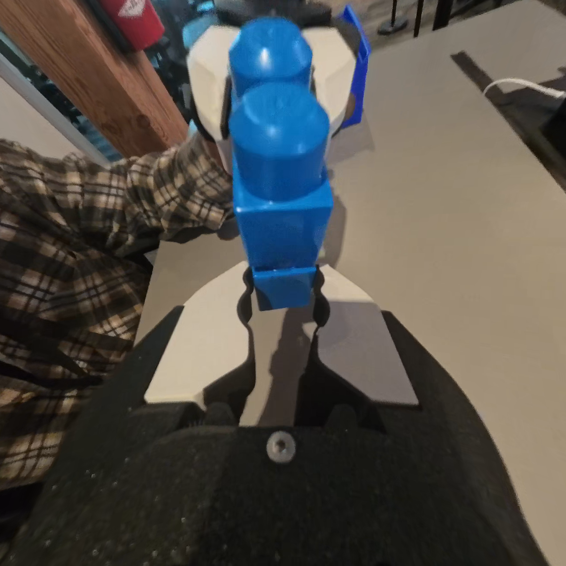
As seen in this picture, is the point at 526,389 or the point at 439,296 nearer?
the point at 526,389

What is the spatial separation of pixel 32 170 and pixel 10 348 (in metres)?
0.224

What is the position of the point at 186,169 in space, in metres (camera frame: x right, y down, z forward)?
(-0.126, -0.148, 0.310)

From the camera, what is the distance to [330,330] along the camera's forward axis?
8.3 cm

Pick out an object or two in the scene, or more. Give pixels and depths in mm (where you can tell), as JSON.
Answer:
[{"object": "blue bin", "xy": [360, 76]}, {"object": "white cable", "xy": [537, 87]}, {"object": "long blue block", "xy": [281, 196], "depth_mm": 75}, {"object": "plaid sleeve", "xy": [76, 229], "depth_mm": 348}, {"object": "shorter blue block", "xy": [283, 288], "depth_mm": 127}]

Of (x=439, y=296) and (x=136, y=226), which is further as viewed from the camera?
(x=136, y=226)

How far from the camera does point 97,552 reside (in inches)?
1.44

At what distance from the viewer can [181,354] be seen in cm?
7.3

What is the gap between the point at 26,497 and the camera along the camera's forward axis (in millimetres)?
283

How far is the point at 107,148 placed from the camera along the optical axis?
7.894 feet

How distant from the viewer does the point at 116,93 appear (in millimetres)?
589

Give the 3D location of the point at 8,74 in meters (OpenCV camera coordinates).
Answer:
(-1.727, -1.316, 1.497)

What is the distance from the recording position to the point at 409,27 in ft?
6.469

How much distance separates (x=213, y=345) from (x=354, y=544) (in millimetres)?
56

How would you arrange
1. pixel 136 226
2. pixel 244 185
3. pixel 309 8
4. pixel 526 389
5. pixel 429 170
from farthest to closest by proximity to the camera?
pixel 136 226 > pixel 429 170 > pixel 526 389 > pixel 309 8 > pixel 244 185

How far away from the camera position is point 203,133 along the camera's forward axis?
0.132 meters

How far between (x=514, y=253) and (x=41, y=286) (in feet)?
1.834

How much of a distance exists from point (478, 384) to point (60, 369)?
18.54 inches
